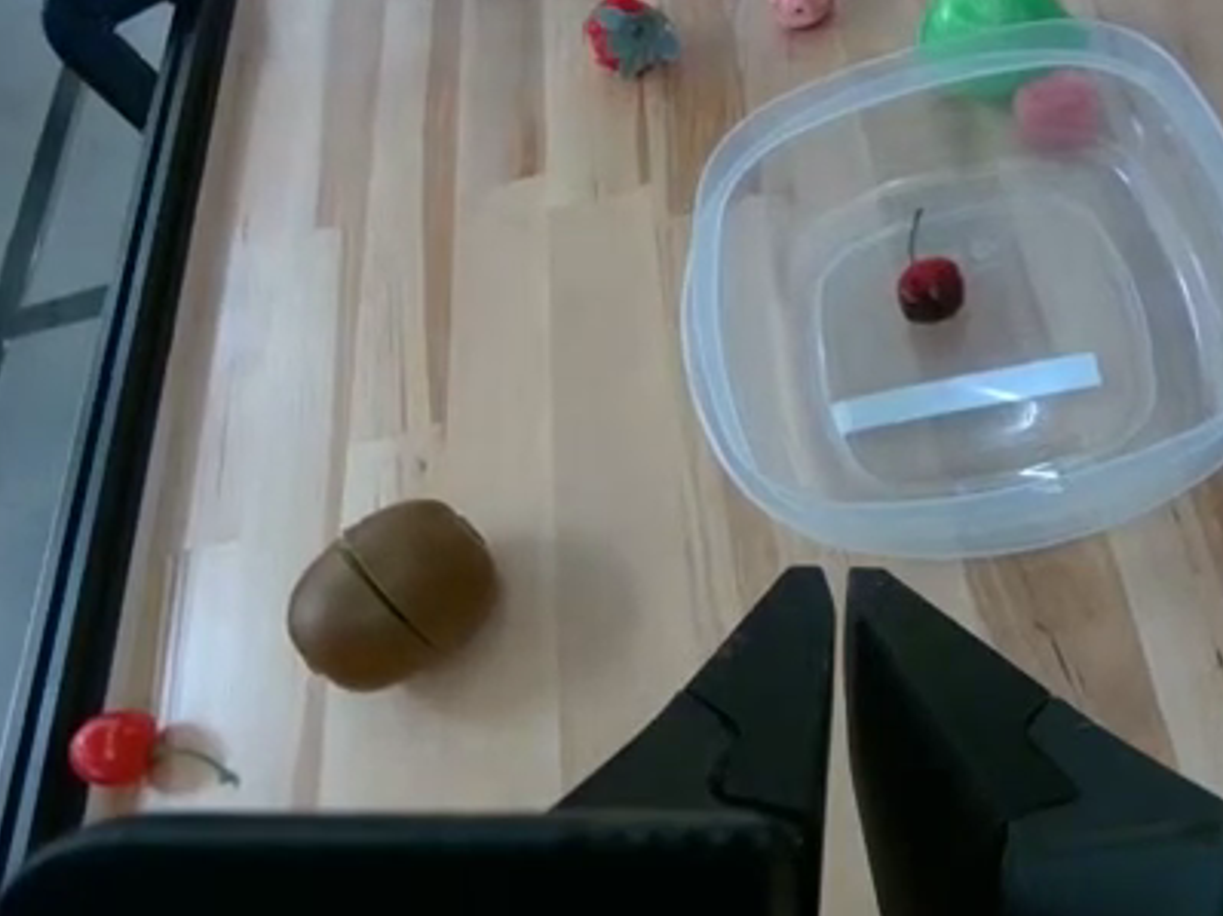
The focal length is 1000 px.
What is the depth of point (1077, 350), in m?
0.33
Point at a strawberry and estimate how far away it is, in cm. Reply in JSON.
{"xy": [626, 29], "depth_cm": 42.2}
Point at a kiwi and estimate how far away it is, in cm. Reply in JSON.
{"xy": [396, 589], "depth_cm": 29.9}
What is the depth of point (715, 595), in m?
0.32
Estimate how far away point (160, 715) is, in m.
0.36
